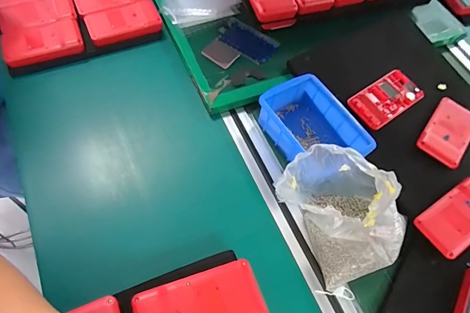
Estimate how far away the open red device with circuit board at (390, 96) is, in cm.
48.6
